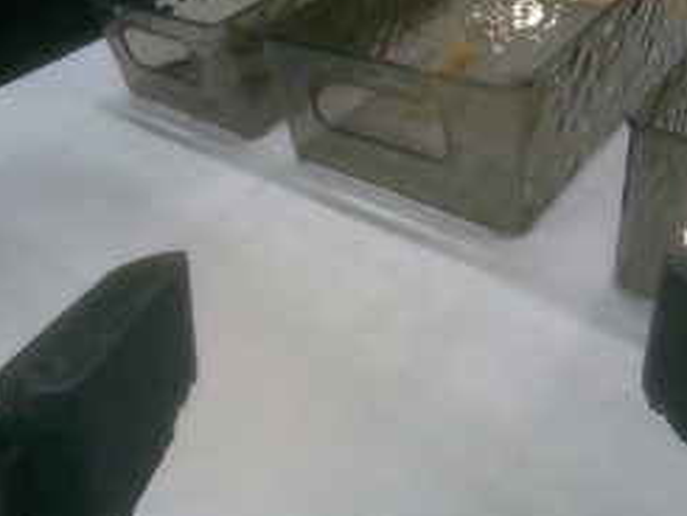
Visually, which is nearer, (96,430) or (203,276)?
(96,430)

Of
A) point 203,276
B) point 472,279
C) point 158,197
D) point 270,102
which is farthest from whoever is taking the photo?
point 270,102

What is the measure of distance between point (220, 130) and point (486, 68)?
0.18m

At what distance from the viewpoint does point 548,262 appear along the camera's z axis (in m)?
0.26

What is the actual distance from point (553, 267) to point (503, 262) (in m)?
0.02

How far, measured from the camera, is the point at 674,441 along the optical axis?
0.19 m

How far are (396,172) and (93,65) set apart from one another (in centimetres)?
34.8

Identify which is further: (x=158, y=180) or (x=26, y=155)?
(x=26, y=155)

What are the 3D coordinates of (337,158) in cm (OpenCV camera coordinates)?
(-0.3, -5.4, 32.9)

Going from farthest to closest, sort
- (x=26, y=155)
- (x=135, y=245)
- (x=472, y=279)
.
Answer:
1. (x=26, y=155)
2. (x=135, y=245)
3. (x=472, y=279)

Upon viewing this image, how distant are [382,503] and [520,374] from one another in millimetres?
68

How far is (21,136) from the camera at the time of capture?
1.483 feet

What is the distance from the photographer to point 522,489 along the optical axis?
0.631 feet

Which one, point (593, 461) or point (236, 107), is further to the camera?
point (236, 107)

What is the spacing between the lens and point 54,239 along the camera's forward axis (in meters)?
0.34

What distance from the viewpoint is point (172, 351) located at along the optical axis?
0.09m

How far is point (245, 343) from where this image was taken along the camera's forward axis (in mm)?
261

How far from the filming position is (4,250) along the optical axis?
345mm

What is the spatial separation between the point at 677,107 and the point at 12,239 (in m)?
0.34

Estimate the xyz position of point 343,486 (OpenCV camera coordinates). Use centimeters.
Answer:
(0.0, 7.6, 20.5)

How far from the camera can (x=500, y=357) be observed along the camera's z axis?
23.0 centimetres

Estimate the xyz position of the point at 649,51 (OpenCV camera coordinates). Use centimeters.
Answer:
(16.3, -11.0, 31.5)

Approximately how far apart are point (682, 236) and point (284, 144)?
0.772 ft
